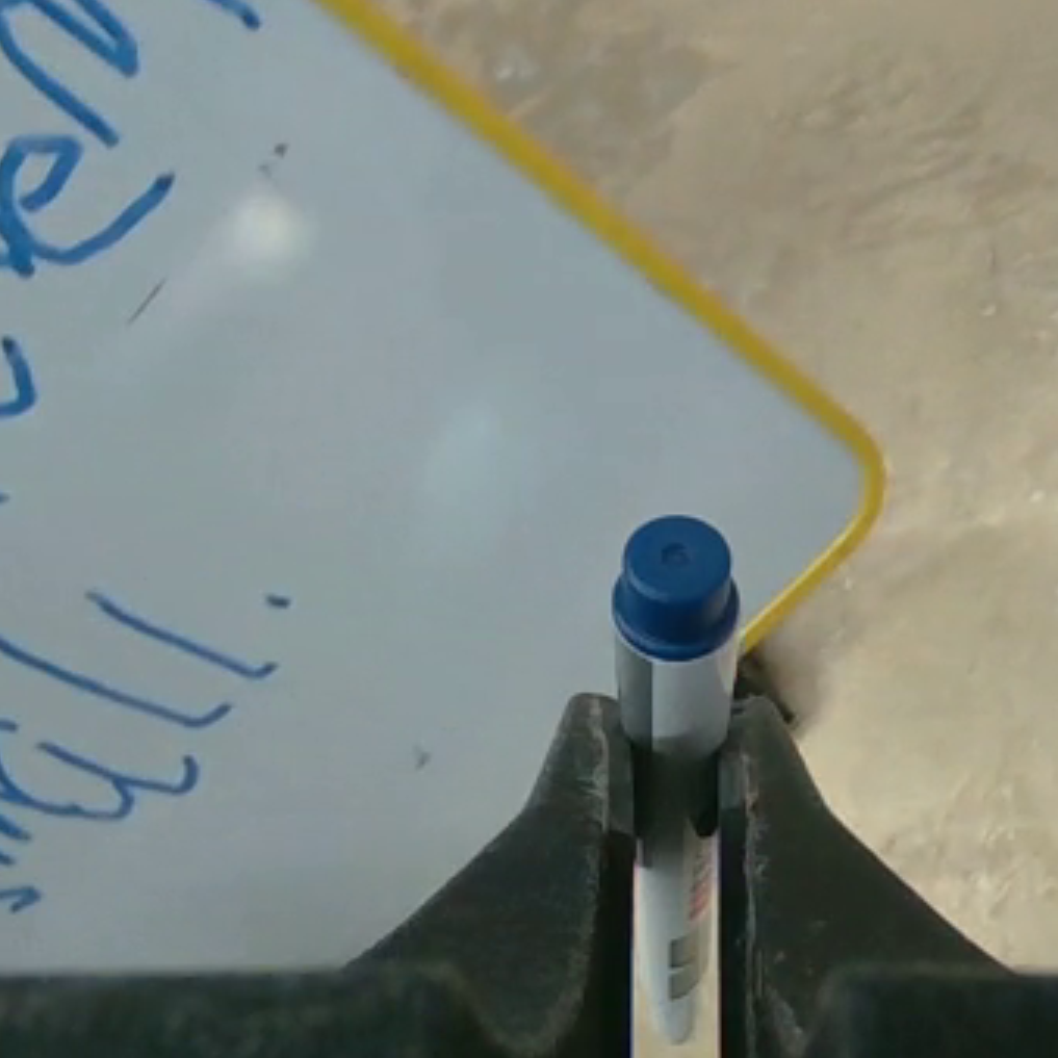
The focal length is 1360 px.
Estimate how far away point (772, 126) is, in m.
0.422
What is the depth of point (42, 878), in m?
0.335
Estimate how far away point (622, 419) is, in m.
0.305
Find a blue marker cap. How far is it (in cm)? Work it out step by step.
Location: (675, 588)
Edge pixels: (675, 516), (675, 660)
Apparent size = 660 − 516 = 144 px
True size ≈ 1.2 cm
Distance from the camera = focal length × true size / apparent size = 1360 × 1.2 / 144 = 11.3 cm
